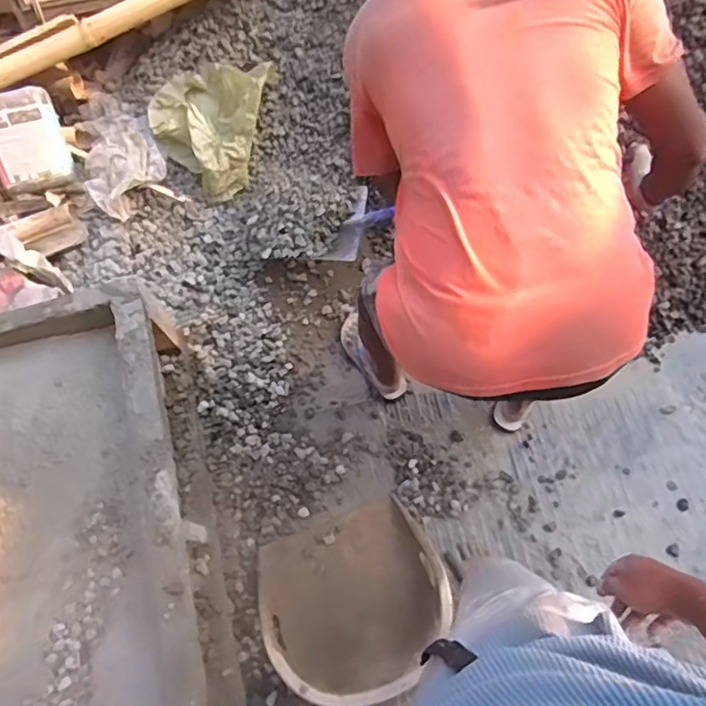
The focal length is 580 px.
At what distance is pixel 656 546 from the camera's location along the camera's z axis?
4.581 feet

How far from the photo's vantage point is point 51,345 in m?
1.32

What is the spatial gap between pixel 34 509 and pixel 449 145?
1.05 metres

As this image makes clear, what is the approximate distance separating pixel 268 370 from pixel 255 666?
707 millimetres

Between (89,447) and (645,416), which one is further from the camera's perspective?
(645,416)

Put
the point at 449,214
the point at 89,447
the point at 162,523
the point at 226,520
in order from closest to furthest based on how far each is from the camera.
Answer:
the point at 449,214 → the point at 162,523 → the point at 89,447 → the point at 226,520

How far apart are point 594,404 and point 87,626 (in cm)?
126.2

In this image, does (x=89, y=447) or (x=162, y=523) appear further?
(x=89, y=447)

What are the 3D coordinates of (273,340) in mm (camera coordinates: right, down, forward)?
(-218, -36, 1617)

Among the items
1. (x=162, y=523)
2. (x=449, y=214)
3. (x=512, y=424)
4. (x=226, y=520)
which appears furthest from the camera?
(x=512, y=424)

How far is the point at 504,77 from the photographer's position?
0.71m

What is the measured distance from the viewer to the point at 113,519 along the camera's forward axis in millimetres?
1174

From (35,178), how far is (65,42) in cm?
34.0

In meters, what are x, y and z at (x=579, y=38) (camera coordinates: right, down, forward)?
(0.274, -0.380, 0.702)

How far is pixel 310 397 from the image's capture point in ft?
5.17

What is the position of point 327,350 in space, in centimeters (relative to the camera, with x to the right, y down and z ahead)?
(-7.1, -0.8, 162.6)

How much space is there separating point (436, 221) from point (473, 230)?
2.11 inches

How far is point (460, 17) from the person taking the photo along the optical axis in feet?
2.39

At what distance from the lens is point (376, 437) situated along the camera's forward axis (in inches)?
60.04

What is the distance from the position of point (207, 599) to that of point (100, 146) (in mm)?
1202

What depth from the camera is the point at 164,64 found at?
1.65m

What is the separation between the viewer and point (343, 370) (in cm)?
160.6

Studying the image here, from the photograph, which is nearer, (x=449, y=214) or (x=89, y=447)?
(x=449, y=214)
